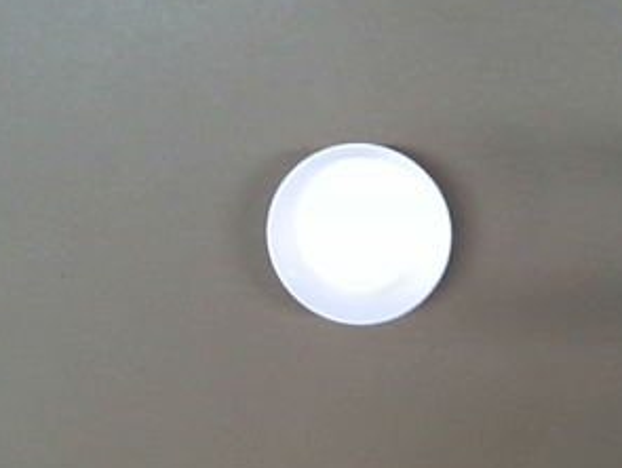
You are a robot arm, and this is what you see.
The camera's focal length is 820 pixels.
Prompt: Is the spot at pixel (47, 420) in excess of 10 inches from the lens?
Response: Yes.

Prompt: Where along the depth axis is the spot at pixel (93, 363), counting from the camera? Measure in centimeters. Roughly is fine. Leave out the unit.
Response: 61

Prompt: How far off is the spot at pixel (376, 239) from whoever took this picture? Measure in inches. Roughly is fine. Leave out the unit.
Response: 22

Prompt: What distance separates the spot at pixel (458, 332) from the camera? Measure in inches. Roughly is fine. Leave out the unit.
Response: 23

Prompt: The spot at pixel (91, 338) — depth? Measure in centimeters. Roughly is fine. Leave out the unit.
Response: 61

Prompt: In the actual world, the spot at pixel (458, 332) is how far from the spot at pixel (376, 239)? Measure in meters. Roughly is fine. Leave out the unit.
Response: 0.09

